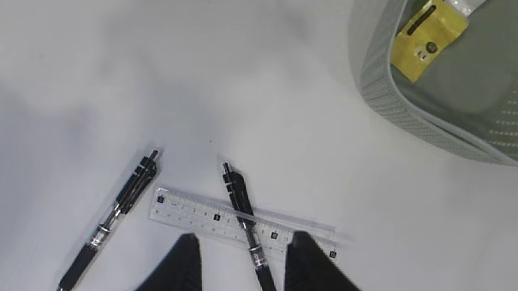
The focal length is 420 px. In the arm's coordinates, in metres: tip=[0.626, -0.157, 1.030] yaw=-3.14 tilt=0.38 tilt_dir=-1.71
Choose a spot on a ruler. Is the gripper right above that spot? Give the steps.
Ruler: at (244, 227)
Spot straight below the gripper: (220, 171)
Error right in the image: about 0.020 m
Error up in the image: about -0.046 m
Image right, in the arm's axes = (cos(yaw), sin(yaw)) = (cos(-3.14), sin(-3.14)) = (-1.000, -0.002)
Image up, in the arm's axes = (-sin(yaw), cos(yaw)) = (0.002, -1.000)
Move = error right * image right + error up * image up = 0.020 * (-1.000, -0.002) + (-0.046) * (0.002, -1.000) = (-0.020, 0.046) m
Goal = tip + move = (0.626, -0.157) + (-0.020, 0.046) = (0.606, -0.111) m
Distance to move = sqrt((-0.020)^2 + 0.046^2) = 0.050 m
Lined up (within 0.02 m)? 0.050 >= 0.02, so no
